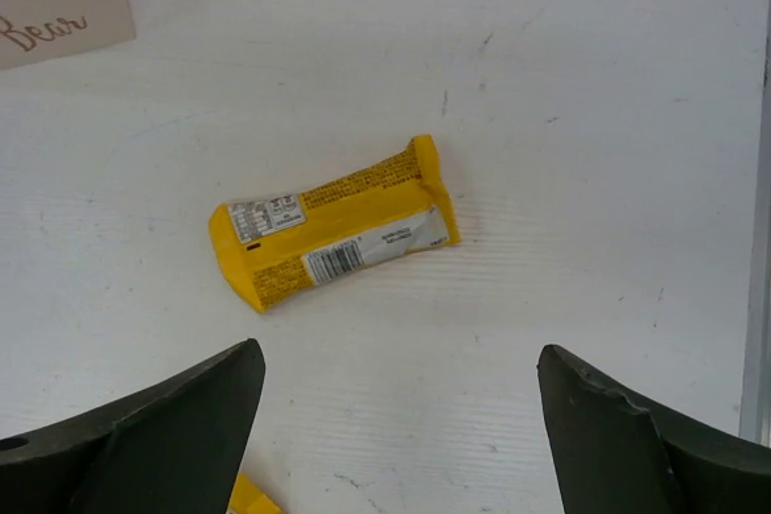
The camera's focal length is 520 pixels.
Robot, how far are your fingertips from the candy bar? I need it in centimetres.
around 14.6 cm
